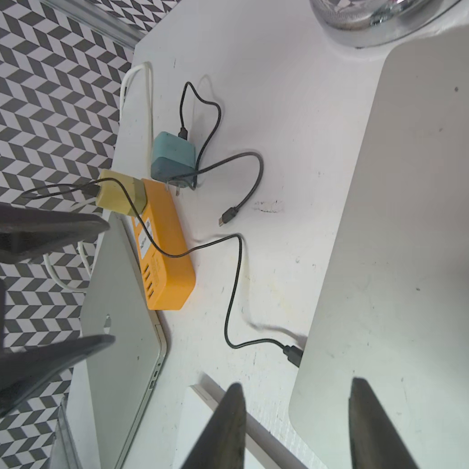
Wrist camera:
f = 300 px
Q1. What left/right and up/down correction puts the teal charger at pixel [173, 151] dead ahead of the jaws?
A: right by 11.2 cm, up by 0.7 cm B: left by 11.2 cm, up by 0.7 cm
A1. B: left by 11.2 cm, up by 0.7 cm

Q2. How far forward of the tool tip is the teal charger at pixel [173, 151], along the tool axis?
A: 25.3 cm B: 52.3 cm
A2. A: 25.3 cm

Q3. What direction, left or right, puts the gripper in line with the laptop at pixel [122, 368]?
A: right B: left
A3. B: left

Q4. Along the gripper's pointing direction, how far is the fingertip plane from the laptop at pixel [122, 368]?
A: 13.8 cm B: 19.8 cm
A4. B: 19.8 cm

